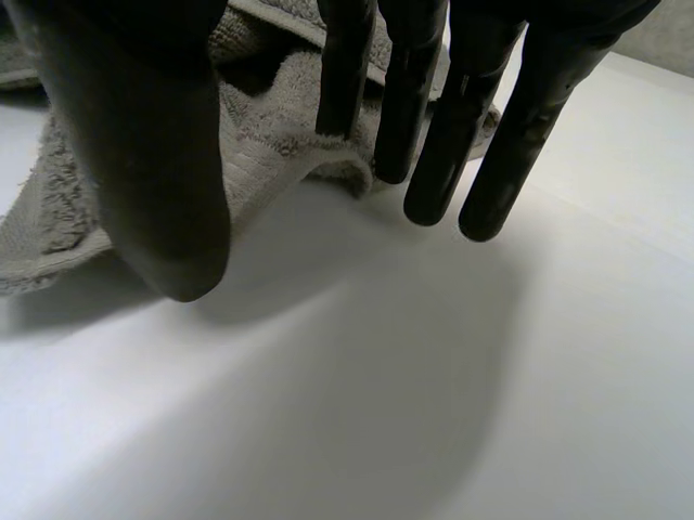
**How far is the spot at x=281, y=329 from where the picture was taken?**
17.5 cm

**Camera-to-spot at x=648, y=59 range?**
57.7 cm

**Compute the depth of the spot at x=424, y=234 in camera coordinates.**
21.9 cm

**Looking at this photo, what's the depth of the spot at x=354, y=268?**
19.9 cm

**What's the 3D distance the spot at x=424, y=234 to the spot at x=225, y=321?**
10.7 cm

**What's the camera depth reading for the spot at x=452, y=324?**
18.7 cm

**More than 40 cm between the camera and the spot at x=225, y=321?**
no

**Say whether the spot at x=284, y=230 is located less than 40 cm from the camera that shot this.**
yes

